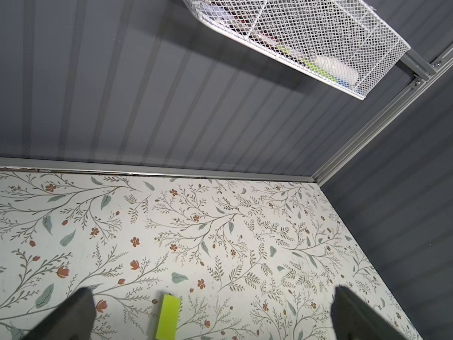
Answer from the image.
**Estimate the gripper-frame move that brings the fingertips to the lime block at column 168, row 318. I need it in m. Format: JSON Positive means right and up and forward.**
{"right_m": -0.065, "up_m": -0.286, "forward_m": 0.171}

